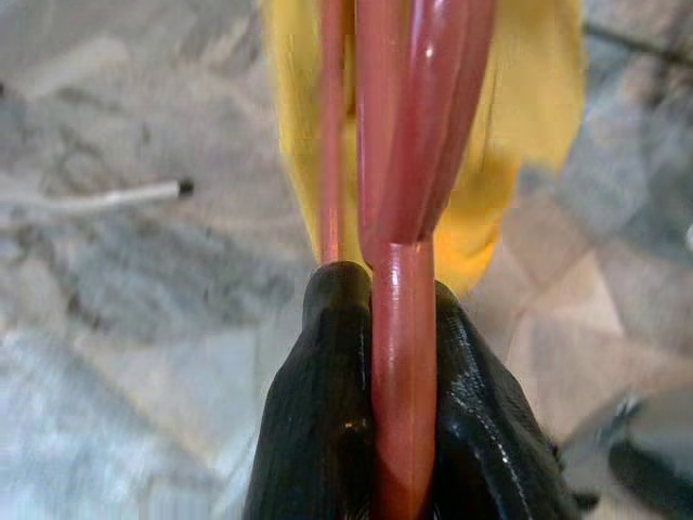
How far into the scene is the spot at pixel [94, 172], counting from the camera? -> 88.2 centimeters
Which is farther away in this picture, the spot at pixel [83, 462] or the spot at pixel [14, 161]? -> the spot at pixel [14, 161]
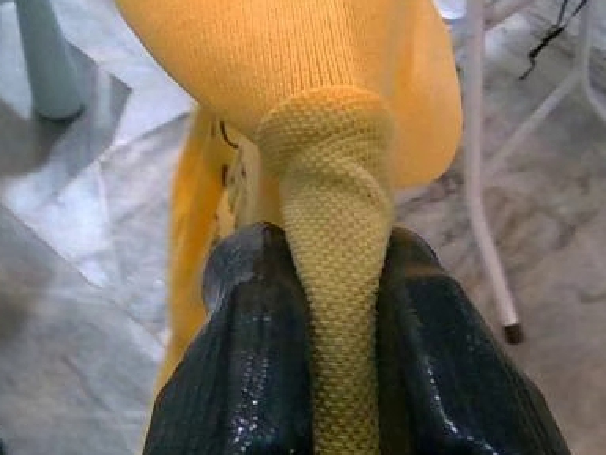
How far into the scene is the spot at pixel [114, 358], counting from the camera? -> 84.9 centimeters
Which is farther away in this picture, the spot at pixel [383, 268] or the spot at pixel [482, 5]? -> the spot at pixel [482, 5]
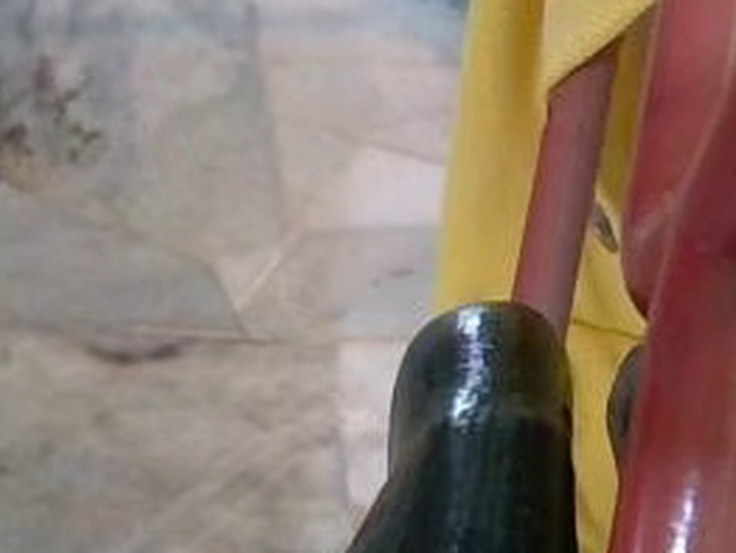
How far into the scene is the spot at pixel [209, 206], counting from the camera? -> 107.6 centimeters
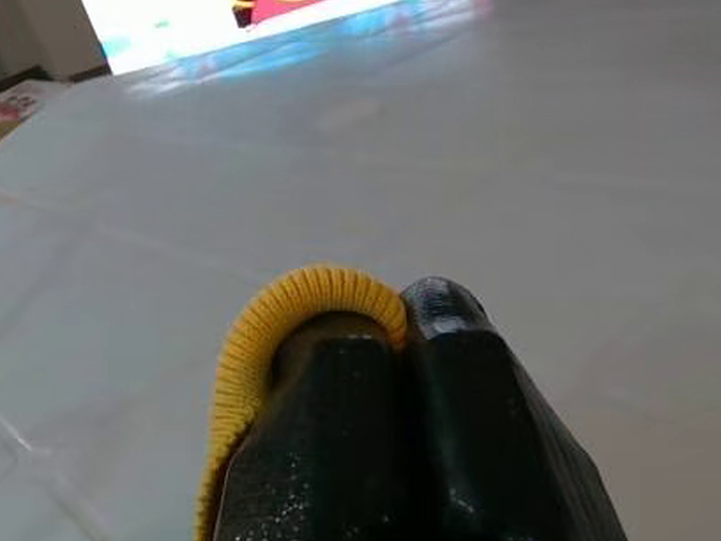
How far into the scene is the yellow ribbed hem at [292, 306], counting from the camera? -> 8.4 centimeters
